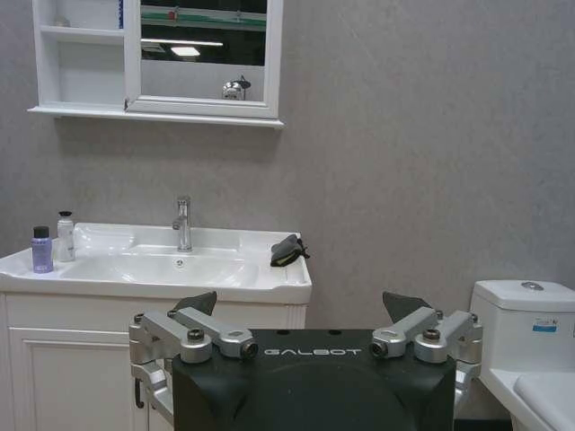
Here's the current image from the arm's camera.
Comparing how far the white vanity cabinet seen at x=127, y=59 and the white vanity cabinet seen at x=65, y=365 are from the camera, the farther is the white vanity cabinet seen at x=127, y=59.
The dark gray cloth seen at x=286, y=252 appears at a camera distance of 41.8 inches.
